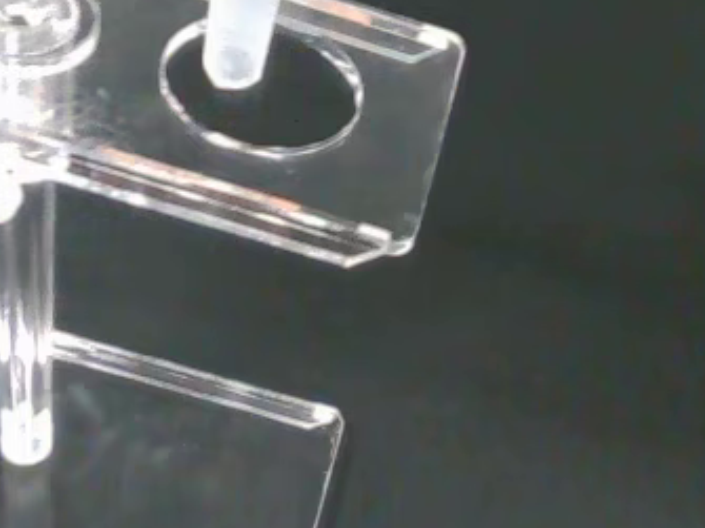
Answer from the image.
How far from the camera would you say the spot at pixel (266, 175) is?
27.7 cm.
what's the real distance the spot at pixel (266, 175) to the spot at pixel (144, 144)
2.7 cm.
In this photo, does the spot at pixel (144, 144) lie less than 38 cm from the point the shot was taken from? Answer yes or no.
Yes.
